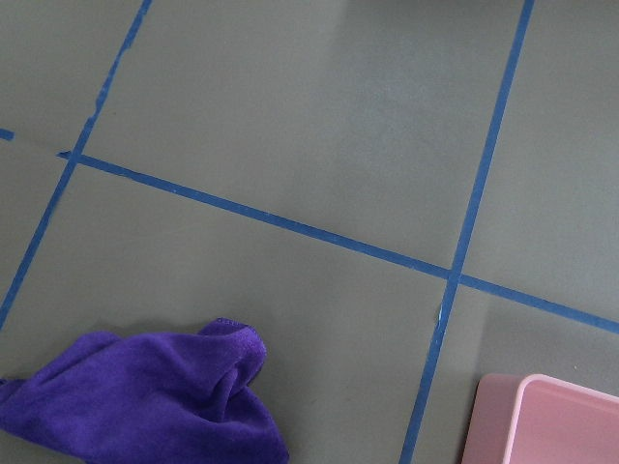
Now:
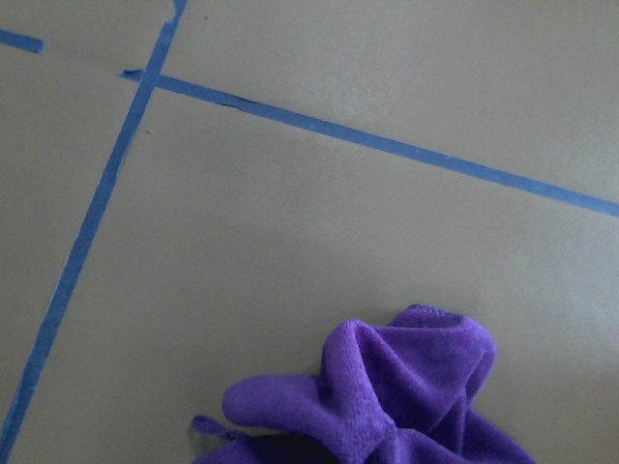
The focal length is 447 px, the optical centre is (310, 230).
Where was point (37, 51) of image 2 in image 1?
[9, 140]
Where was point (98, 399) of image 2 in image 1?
[25, 358]
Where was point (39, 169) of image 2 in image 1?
[4, 217]
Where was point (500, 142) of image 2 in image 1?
[310, 204]
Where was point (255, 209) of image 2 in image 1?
[131, 247]
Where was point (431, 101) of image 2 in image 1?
[264, 173]
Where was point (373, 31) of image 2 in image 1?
[230, 120]
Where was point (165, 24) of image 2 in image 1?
[88, 119]
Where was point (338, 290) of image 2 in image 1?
[177, 303]
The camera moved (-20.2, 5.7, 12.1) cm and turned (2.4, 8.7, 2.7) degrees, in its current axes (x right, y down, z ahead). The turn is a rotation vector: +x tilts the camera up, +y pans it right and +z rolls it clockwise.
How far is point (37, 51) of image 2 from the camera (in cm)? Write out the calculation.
Same point in image 1: (9, 140)
Lens distortion: small
Corrected for the turn = (9, 140) rotated by (-2.4, -8.7, -2.7) degrees = (-103, 167)
Parallax in x = -103 - 37 = -140 px
Pixels from centre = -103 - 310 = -413 px
Depth = (focal length · move right - pixels from centre · move ahead) / parallax = (447 · (-20.2) - (-413) · 12.1) / (-140) = (-9029.4 - (-4997.3)) / (-140) = -4032.1 / (-140) = 28.8 cm
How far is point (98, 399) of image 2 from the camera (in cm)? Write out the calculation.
Same point in image 1: (25, 358)
Lens distortion: small
Corrected for the turn = (25, 358) rotated by (-2.4, -8.7, -2.7) degrees = (-79, 412)
Parallax in x = -79 - 98 = -177 px
Pixels from centre = -79 - 310 = -389 px
Depth = (focal length · move right - pixels from centre · move ahead) / parallax = (447 · (-20.2) - (-389) · 12.1) / (-177) = (-9029.4 - (-4706.9)) / (-177) = -4322.5 / (-177) = 24.4 cm
